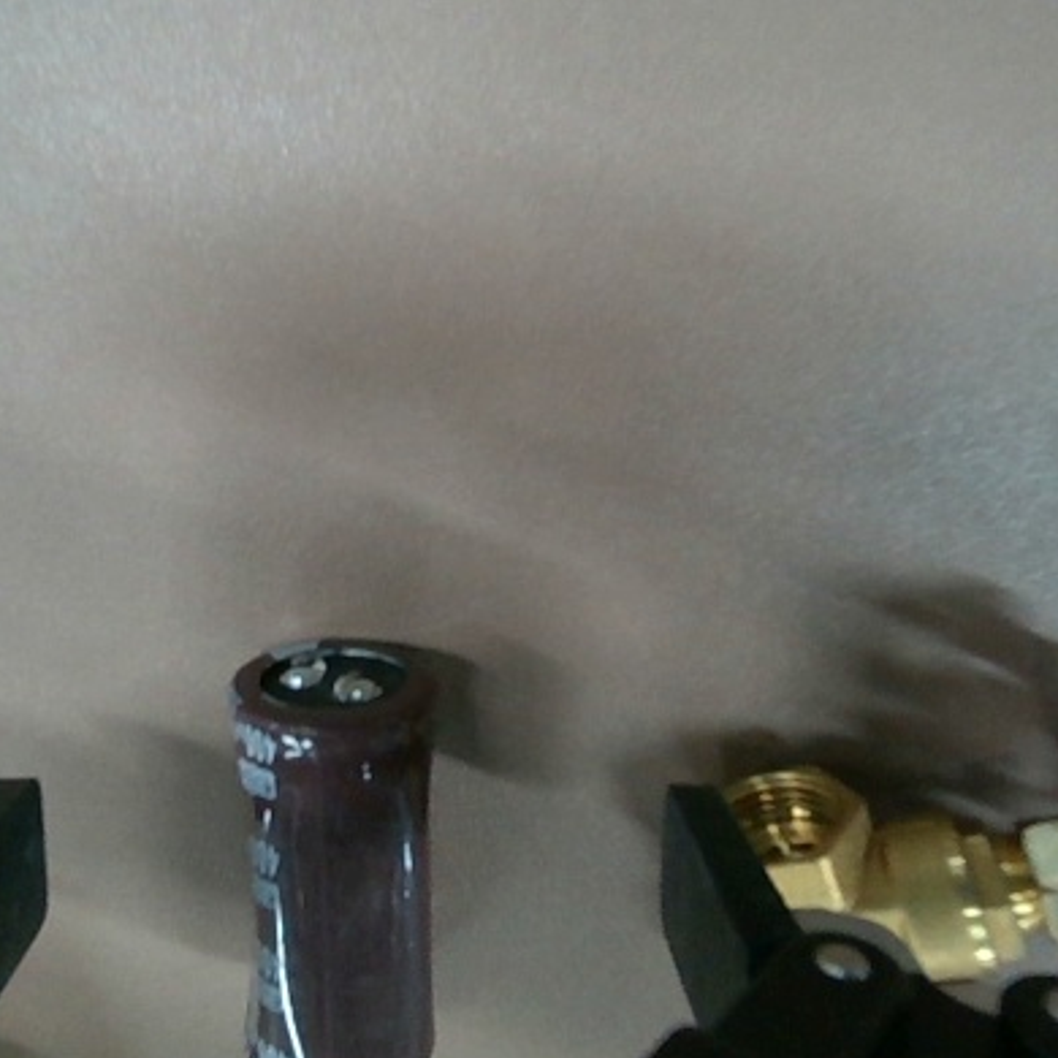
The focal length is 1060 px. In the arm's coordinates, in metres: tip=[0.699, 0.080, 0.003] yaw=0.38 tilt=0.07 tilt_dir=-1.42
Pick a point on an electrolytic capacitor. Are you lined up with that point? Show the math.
Electrolytic capacitor: pixel (326, 855)
Where the gripper would land: (352, 840)
Gap right in the image: about -0.001 m
Gap up in the image: about 0.009 m
Image right, in the arm's axes = (cos(yaw), sin(yaw)) = (cos(0.38), sin(0.38)) = (0.929, 0.371)
Image up, in the arm's axes = (-sin(yaw), cos(yaw)) = (-0.371, 0.929)
Move = gap right * image right + gap up * image up = -0.001 * (0.929, 0.371) + 0.009 * (-0.371, 0.929) = (-0.004, 0.008) m
New position = tip + move = (0.699, 0.080) + (-0.004, 0.008) = (0.695, 0.088) m
Distance to move = sqrt((-0.004)^2 + 0.008^2) = 0.009 m
Lined up (within 0.02 m)? 0.009 < 0.02, so yes
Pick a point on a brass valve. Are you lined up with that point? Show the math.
Brass valve: pixel (896, 866)
Where the gripper would land: (352, 840)
Gap right in the image: about 0.079 m
Gap up in the image: about 0.003 m
Image right, in the arm's axes = (cos(yaw), sin(yaw)) = (cos(0.38), sin(0.38)) = (0.929, 0.371)
Image up, in the arm's axes = (-sin(yaw), cos(yaw)) = (-0.371, 0.929)
Move = gap right * image right + gap up * image up = 0.079 * (0.929, 0.371) + 0.003 * (-0.371, 0.929) = (0.072, 0.032) m
New position = tip + move = (0.699, 0.080) + (0.072, 0.032) = (0.771, 0.112) m
Distance to move = sqrt(0.072^2 + 0.032^2) = 0.079 m
Lined up (within 0.02 m)? 0.079 >= 0.02, so no
